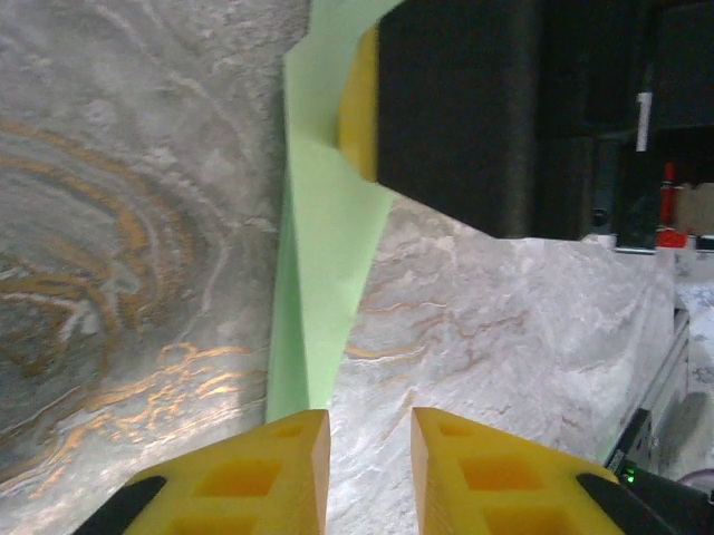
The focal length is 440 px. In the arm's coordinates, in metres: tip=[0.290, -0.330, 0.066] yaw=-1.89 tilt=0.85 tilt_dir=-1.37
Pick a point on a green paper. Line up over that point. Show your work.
Green paper: at (336, 212)
Going straight down, the gripper lands at: (249, 379)
Offset right in the picture ≈ 0.031 m
Offset up in the picture ≈ 0.050 m
Picture right, in the arm's axes = (cos(yaw), sin(yaw)) = (cos(-1.89), sin(-1.89)) = (-0.314, -0.949)
Picture up, in the arm's axes = (-sin(yaw), cos(yaw)) = (0.949, -0.314)
Move = offset right · picture right + offset up · picture up = 0.031 · (-0.314, -0.949) + 0.050 · (0.949, -0.314) = (0.038, -0.045) m
Target = tip + move = (0.290, -0.330) + (0.038, -0.045) = (0.328, -0.375) m
Distance to move = √(0.038² + (-0.045)²) = 0.059 m
Lined up to begin with (within 0.02 m)? 0.059 ≥ 0.02, so no
